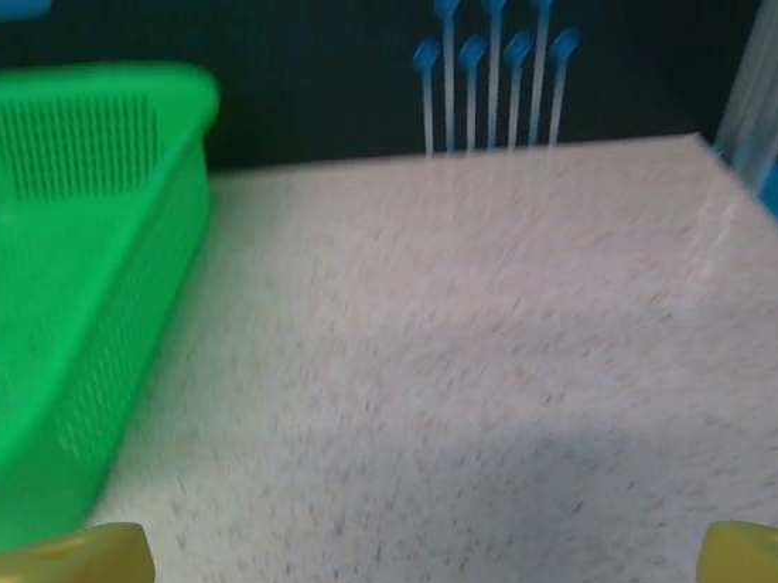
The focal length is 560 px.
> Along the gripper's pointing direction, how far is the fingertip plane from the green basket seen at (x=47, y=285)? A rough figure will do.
30 cm.
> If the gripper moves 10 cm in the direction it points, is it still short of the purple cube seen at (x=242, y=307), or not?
Not in frame.
